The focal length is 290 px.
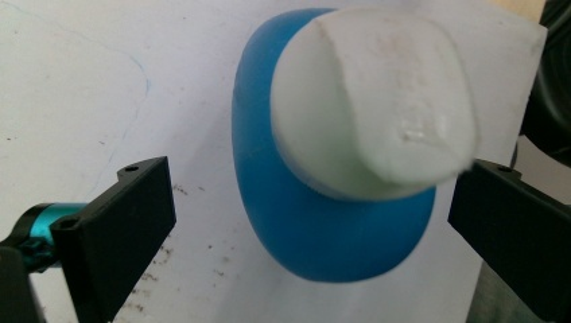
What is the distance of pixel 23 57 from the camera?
0.795ft

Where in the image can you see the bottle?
(323, 228)

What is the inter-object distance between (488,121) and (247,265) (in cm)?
23.4

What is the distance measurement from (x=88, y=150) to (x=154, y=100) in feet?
0.211

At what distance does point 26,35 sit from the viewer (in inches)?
9.69

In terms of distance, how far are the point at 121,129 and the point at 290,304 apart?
189 mm

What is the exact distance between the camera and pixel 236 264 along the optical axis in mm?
218

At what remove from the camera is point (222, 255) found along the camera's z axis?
21.9cm

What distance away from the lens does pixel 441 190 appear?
0.236 meters

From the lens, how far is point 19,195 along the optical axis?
0.724 feet

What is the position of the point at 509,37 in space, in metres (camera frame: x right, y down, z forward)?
(0.206, -0.115, 0.267)

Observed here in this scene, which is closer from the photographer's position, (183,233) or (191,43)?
(183,233)

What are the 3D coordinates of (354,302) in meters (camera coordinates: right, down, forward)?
(0.052, 0.105, 0.217)

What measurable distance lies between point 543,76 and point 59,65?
0.448m

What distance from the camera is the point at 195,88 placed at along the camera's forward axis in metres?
0.243

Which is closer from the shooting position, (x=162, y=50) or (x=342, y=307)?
(x=342, y=307)

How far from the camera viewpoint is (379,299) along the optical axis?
0.717 feet
